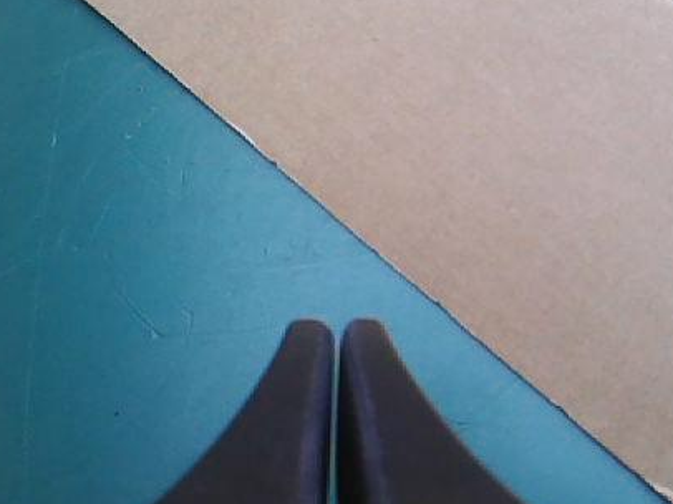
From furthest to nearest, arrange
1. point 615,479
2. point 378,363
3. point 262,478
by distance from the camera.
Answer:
point 615,479, point 378,363, point 262,478

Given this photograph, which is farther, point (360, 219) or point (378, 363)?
point (360, 219)

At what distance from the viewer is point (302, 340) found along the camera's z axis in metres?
0.111

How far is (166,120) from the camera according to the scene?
0.233 metres

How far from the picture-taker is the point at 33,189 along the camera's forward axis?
0.758ft

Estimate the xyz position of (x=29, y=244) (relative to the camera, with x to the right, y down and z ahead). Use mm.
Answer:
(-85, -2, 228)

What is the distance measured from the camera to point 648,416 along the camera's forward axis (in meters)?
0.209

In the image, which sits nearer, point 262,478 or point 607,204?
point 262,478

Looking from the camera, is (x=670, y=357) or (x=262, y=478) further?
(x=670, y=357)

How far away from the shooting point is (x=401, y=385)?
0.100 meters

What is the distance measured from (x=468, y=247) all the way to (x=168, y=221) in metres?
0.082

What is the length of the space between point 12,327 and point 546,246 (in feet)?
0.473

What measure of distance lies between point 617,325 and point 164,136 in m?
0.132

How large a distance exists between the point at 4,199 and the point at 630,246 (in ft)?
0.563

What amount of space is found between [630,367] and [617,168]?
0.170 ft

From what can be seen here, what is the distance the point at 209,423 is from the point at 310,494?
0.142 meters

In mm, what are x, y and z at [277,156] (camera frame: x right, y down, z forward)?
(-16, -27, 227)

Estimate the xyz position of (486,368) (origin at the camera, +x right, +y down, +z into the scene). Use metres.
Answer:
(0.038, 0.029, 0.214)

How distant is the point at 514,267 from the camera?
0.218 metres

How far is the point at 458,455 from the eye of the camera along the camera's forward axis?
3.40 inches

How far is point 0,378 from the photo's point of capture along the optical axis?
221 mm

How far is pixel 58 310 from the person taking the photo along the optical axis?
0.734 feet

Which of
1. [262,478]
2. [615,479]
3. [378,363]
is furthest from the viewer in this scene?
[615,479]
